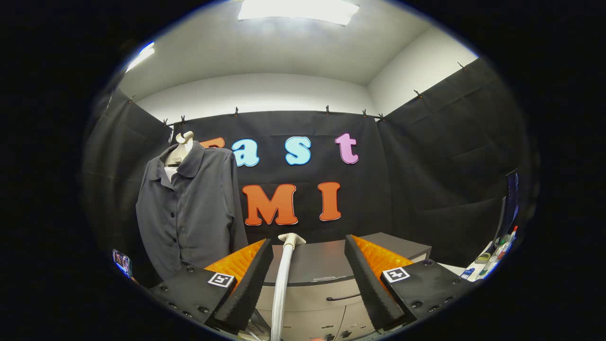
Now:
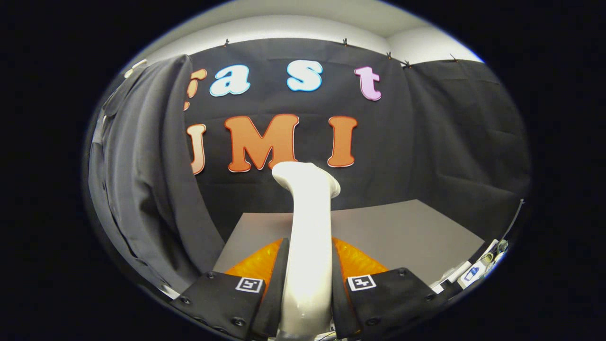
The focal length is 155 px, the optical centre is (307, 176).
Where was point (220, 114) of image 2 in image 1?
[239, 182]
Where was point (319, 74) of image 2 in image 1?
[308, 148]
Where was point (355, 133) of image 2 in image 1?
[339, 194]
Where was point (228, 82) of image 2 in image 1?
[242, 154]
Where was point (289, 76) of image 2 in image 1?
[287, 152]
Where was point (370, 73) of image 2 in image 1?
[348, 138]
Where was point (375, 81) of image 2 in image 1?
[352, 146]
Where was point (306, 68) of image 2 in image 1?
[299, 144]
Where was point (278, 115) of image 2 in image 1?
[281, 185]
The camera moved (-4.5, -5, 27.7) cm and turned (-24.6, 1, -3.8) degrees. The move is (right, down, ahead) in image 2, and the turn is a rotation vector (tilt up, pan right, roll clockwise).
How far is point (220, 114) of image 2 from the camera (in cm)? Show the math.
In image 1: (239, 182)
Lens distortion: too large to triangulate
Depth ≈ 66.2 cm
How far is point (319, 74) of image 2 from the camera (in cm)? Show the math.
In image 1: (308, 148)
Lens distortion: too large to triangulate
Depth ≈ 70.0 cm
